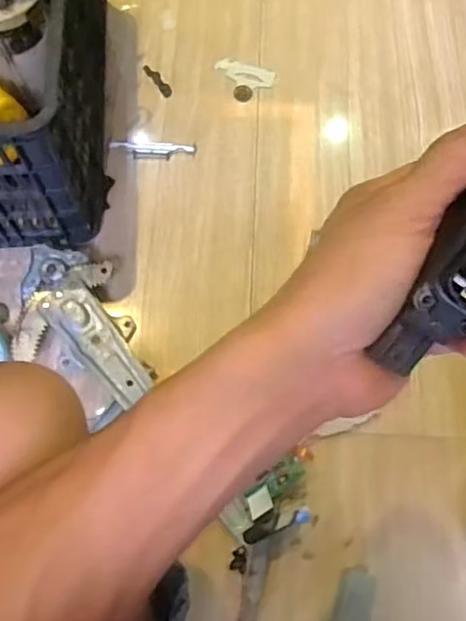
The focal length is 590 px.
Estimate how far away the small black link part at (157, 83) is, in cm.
96.0
